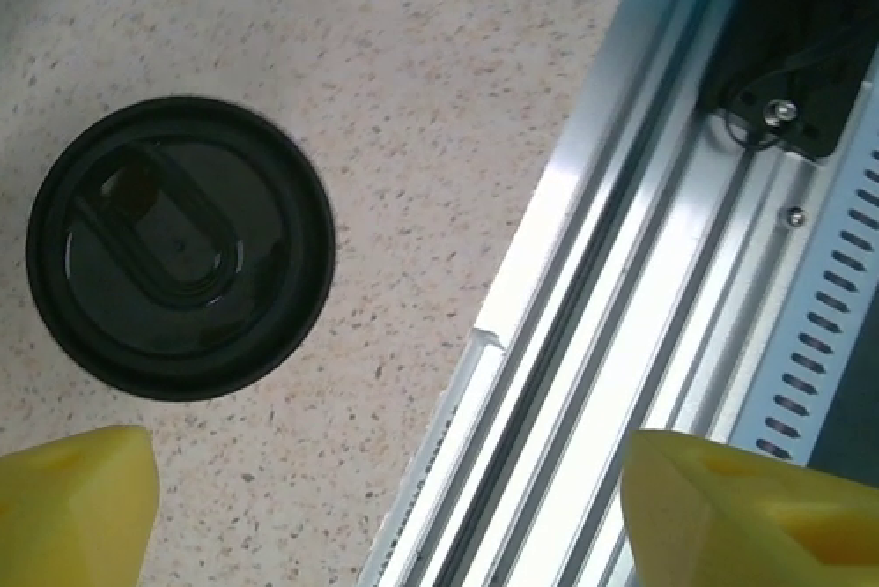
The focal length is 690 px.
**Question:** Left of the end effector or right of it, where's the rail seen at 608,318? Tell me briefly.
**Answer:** Pretty sure it's right.

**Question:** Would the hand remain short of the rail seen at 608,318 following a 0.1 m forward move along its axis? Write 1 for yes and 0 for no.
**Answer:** 1

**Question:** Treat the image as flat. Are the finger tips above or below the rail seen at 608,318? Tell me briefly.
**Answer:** In the image, the finger tips are below the rail seen at 608,318.

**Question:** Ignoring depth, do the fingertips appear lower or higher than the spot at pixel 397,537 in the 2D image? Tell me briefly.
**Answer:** In the 2D image, the fingertips appear higher than the spot at pixel 397,537.

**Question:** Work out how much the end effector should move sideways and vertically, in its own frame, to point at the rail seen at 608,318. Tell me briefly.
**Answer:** Shift 0.102 m right and 0.117 m down.

